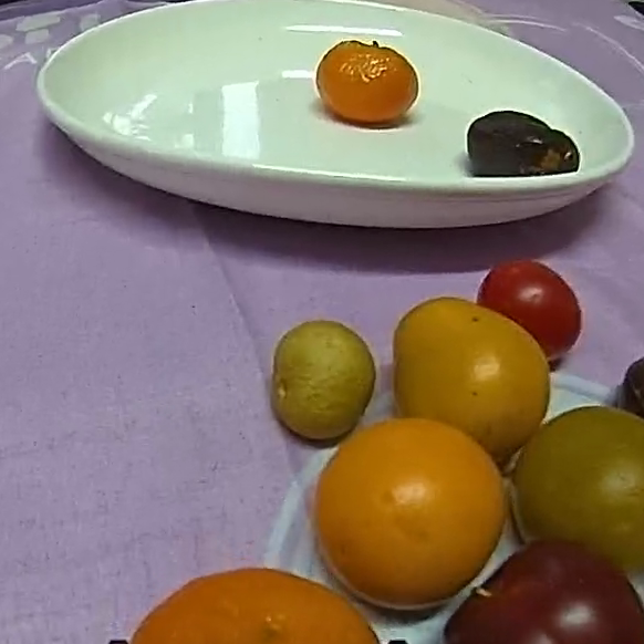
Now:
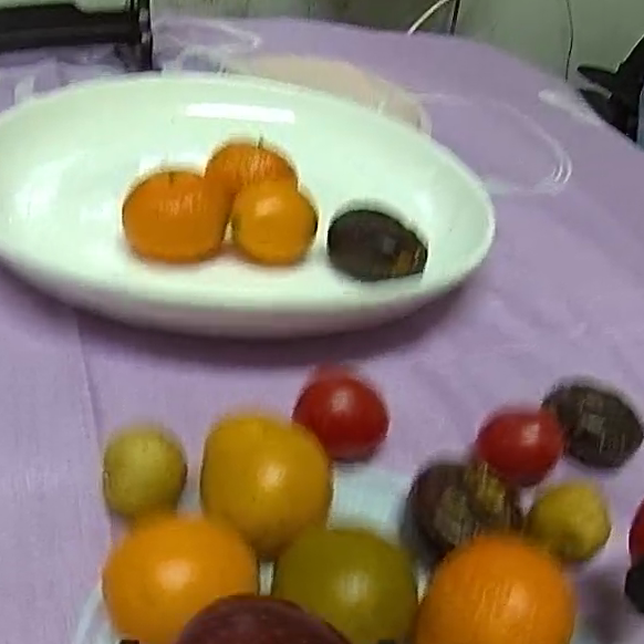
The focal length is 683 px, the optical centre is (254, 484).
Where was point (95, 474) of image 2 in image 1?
[258, 387]
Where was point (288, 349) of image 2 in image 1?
[449, 244]
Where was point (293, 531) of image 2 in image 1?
[523, 430]
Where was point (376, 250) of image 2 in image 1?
[521, 150]
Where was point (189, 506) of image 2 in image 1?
[377, 415]
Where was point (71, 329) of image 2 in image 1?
[197, 237]
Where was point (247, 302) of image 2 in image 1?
[409, 186]
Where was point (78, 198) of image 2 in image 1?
[176, 113]
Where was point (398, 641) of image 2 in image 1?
out of view
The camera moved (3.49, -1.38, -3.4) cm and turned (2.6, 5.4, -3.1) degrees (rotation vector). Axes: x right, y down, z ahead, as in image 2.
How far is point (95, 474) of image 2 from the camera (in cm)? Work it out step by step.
In image 1: (258, 387)
Lens distortion: small
With the camera's turn undone = (258, 387) rotated by (-2.6, -5.4, 3.1) degrees = (198, 417)
Shift in x = 198 − 95 = 103 px
Pixels from centre = 198 − 254 = -56 px
Depth = (focal length × move right − pixels from centre × move ahead) ÷ shift = (683 × 3.49 − (-56) × (-3.4)) ÷ 103 = (2383.67 − 190.4) ÷ 103 = 2193.27 ÷ 103 = 21.3 cm
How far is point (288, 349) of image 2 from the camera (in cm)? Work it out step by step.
In image 1: (449, 244)
Lens distortion: too large to triangulate
Estimated depth ≈ 25.7 cm
